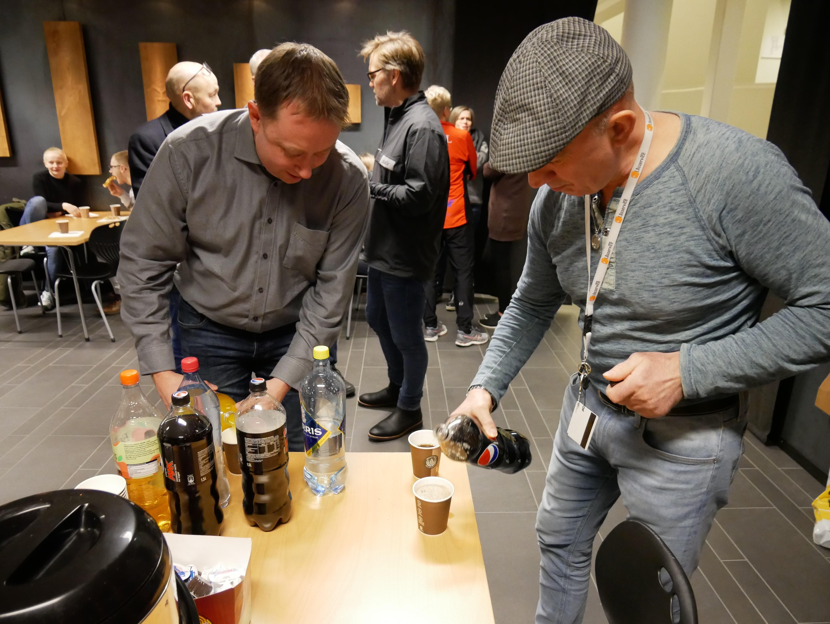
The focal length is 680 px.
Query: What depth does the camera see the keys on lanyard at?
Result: approximately 1.27 meters
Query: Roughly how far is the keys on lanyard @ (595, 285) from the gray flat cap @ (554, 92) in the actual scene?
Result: approximately 0.39 meters
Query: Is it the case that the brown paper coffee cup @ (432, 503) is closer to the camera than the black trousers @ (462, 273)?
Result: yes
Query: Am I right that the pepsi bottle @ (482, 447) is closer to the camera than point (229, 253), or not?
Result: yes
